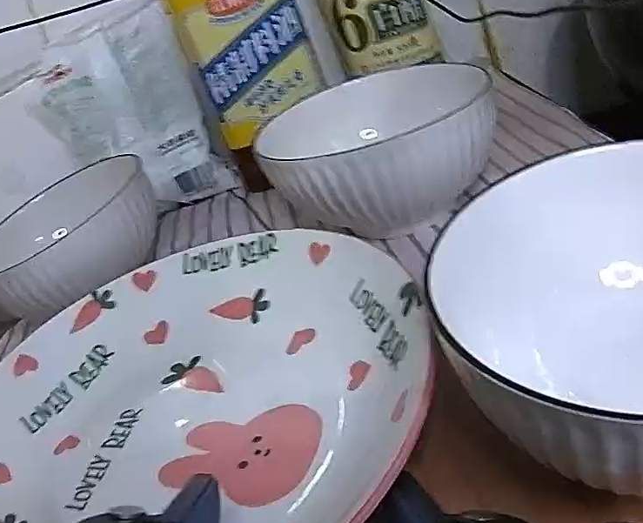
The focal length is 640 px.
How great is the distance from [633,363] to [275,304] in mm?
147

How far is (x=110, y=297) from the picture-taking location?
29.2 cm

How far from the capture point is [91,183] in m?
0.393

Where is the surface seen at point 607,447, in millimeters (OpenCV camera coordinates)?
(56, 35, 113)

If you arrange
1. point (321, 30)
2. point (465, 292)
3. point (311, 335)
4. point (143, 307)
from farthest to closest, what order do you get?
point (321, 30) > point (143, 307) > point (311, 335) > point (465, 292)

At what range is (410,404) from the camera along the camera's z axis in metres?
0.168

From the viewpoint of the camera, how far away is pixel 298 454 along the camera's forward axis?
198 millimetres

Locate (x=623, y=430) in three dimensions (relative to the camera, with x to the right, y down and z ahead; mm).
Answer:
(56, 30, 107)

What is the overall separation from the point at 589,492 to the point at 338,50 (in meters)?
0.336

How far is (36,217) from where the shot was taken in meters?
0.388

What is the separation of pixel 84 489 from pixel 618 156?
0.717ft

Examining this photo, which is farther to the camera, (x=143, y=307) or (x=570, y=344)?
(x=143, y=307)

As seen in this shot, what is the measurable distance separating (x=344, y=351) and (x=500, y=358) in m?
0.072

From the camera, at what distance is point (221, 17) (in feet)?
1.226

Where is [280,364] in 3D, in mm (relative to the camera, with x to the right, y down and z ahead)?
(-16, 39, 244)

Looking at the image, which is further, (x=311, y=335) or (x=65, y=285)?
(x=65, y=285)

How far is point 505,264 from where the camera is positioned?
18.4cm

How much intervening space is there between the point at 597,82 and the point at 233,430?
0.430 metres

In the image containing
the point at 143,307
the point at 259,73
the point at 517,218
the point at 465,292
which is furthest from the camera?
the point at 259,73

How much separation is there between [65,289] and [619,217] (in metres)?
0.257

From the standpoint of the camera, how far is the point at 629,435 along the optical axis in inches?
4.22

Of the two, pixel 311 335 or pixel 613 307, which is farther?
pixel 311 335

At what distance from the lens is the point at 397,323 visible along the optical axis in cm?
20.8
